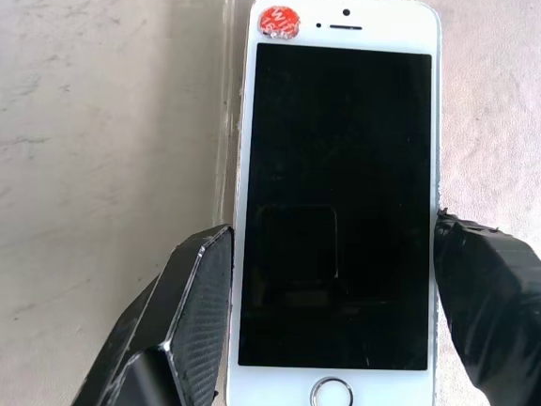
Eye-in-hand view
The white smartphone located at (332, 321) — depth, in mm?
I'd estimate 94 mm.

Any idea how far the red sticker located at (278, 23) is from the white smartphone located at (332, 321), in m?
That's roughly 0.083 m.

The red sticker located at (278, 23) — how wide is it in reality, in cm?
The red sticker located at (278, 23): about 1.1 cm.

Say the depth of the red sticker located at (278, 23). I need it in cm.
10.4 cm, roughly.

